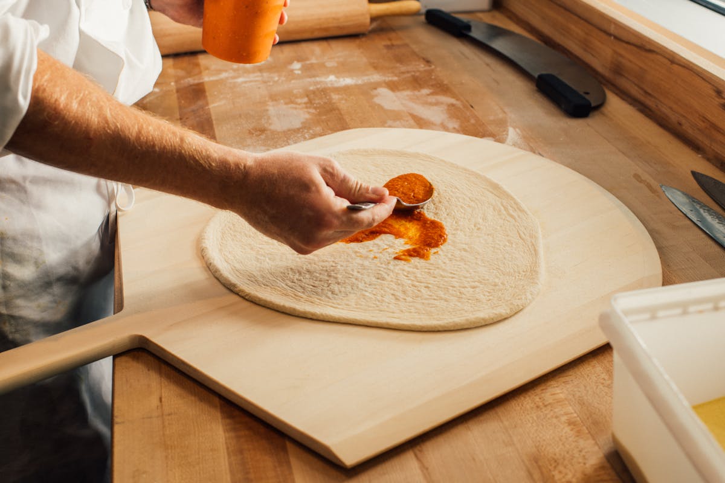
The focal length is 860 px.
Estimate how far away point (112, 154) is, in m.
0.699
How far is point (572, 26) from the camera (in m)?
1.279
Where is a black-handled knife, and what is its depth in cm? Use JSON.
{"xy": [531, 61], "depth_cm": 125.9}
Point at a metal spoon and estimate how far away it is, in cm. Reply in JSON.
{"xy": [397, 205], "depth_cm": 88.4}
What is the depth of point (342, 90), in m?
1.201
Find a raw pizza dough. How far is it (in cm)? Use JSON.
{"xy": [384, 282], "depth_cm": 80.2}
